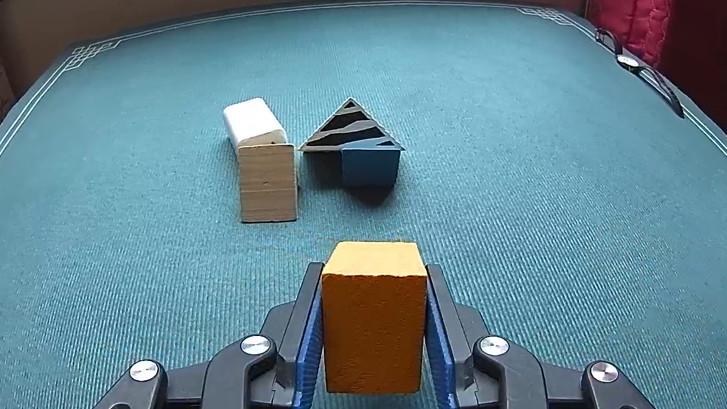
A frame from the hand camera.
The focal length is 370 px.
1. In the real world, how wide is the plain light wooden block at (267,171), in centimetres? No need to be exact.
about 3 centimetres
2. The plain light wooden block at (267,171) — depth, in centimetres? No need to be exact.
about 18 centimetres
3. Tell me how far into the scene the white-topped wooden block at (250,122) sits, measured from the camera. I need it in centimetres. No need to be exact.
about 21 centimetres
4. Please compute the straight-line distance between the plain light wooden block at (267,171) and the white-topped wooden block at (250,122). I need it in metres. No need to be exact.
about 0.04 metres
